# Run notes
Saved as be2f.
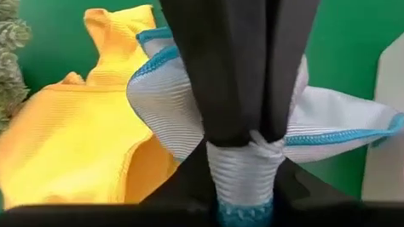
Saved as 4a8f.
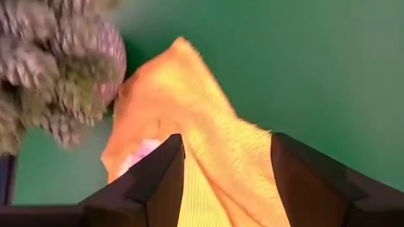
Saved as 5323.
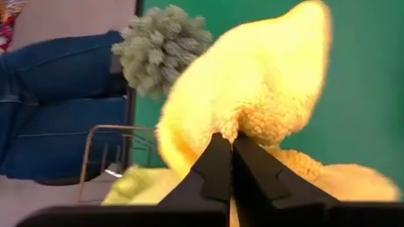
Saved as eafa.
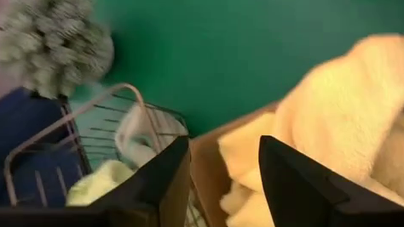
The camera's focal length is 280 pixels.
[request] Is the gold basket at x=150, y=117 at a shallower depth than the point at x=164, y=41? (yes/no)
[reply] yes
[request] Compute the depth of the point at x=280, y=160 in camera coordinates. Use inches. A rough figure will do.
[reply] 3 inches
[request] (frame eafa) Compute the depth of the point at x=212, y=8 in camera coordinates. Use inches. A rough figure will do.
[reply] 14 inches
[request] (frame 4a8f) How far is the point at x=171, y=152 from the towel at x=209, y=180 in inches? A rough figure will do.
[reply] 4 inches
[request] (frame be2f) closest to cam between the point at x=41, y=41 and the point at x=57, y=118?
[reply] the point at x=57, y=118
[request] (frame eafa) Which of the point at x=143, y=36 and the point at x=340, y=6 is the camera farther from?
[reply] the point at x=143, y=36
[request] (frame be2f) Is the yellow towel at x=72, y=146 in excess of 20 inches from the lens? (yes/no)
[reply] no
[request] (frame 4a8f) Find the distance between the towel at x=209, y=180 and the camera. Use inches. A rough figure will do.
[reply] 7 inches
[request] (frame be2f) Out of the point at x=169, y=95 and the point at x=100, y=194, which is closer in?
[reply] the point at x=169, y=95
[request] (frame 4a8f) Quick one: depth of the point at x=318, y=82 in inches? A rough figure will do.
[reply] 7 inches
